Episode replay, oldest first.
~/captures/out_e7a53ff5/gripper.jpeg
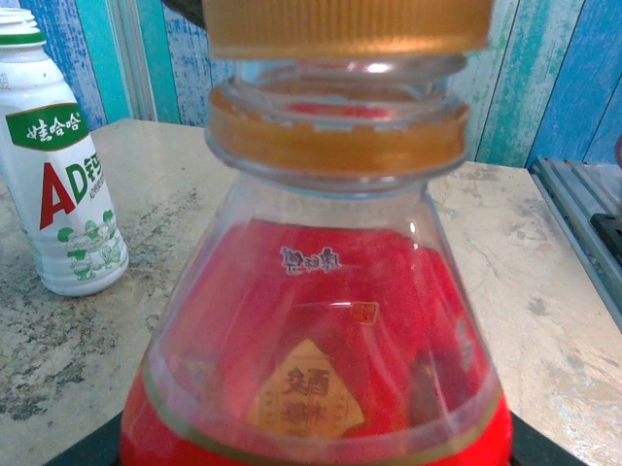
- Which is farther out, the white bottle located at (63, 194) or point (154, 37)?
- Point (154, 37), I'd say.
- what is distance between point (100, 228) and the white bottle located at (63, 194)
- Around 3.9 centimeters, point to point.
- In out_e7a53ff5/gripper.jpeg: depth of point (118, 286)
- I'd estimate 31.8 centimeters.
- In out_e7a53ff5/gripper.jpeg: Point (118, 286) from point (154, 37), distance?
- The distance is about 55.9 centimeters.
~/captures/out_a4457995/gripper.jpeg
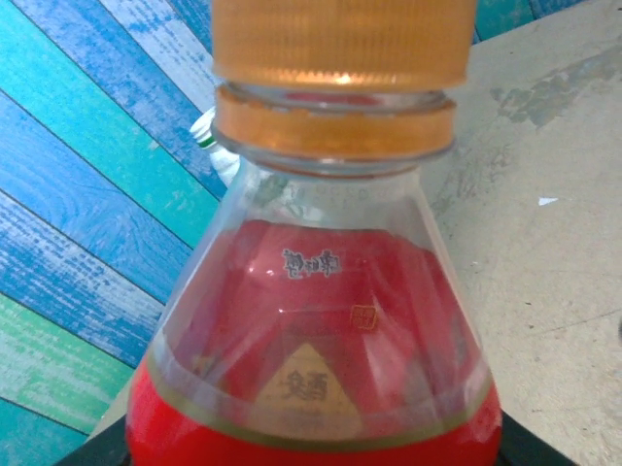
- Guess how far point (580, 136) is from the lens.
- Approximately 32.9 centimeters.
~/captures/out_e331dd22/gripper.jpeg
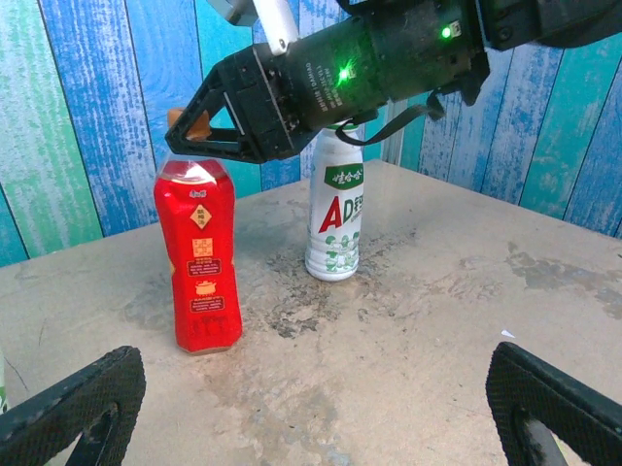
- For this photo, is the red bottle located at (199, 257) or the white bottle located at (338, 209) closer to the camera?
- The red bottle sits closer.
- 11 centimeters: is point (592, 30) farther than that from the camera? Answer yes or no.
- yes
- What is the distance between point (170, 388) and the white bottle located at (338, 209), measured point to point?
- I'd say 23.7 centimeters.
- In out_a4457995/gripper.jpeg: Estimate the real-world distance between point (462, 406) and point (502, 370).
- Looks like 23.1 centimeters.
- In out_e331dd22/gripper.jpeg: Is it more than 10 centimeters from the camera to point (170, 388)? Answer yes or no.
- yes
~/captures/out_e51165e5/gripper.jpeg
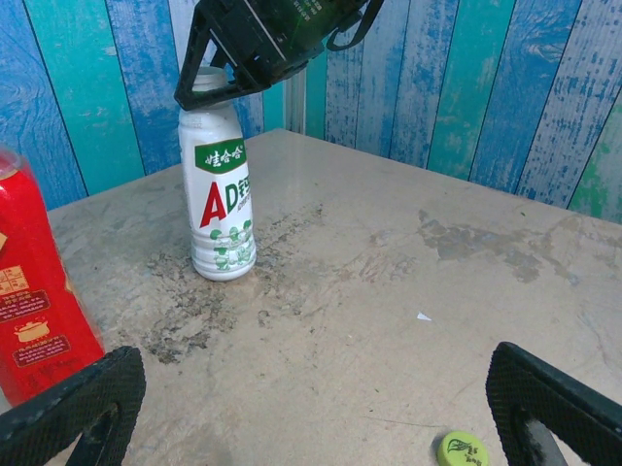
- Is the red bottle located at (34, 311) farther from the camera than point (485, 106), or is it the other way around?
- Point (485, 106) is further away.
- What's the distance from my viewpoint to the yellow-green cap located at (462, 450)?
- I'd say 24.4 centimeters.
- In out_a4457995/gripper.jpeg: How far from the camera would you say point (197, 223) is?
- It's about 62.2 centimeters away.
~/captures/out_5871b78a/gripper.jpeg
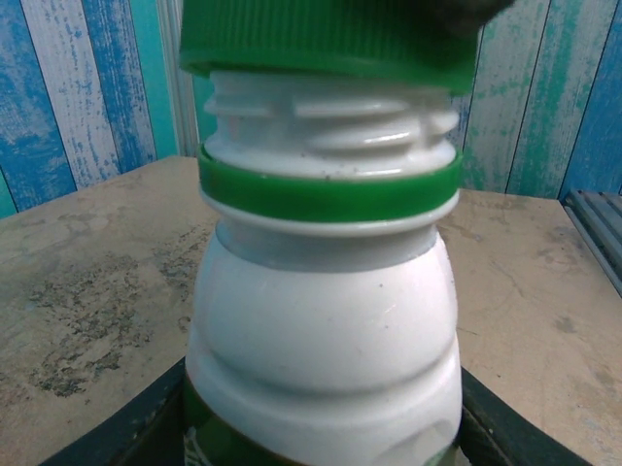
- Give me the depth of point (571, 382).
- Close to 25.6 centimeters.
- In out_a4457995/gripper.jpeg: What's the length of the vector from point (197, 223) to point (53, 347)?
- ~25.8 centimeters
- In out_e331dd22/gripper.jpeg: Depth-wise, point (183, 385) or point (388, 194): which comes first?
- Looks like point (183, 385).
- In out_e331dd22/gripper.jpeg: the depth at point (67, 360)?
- About 34.7 centimeters from the camera.
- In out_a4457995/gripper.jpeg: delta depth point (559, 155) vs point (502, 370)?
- Roughly 8.8 centimeters farther from the camera.
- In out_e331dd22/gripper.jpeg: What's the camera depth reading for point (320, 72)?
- The depth is 22.0 centimeters.
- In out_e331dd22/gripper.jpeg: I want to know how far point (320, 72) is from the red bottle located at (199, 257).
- It comes to 17.0 centimeters.
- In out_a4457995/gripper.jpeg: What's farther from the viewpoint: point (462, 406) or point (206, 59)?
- Point (206, 59) is farther.
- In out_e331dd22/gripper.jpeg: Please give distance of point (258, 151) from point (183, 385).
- Best guess: 21.8 centimeters.
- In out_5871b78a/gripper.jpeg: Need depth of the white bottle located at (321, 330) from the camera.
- Close to 5.9 centimeters.
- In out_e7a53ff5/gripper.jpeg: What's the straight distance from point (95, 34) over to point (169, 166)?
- I get 31.0 centimeters.
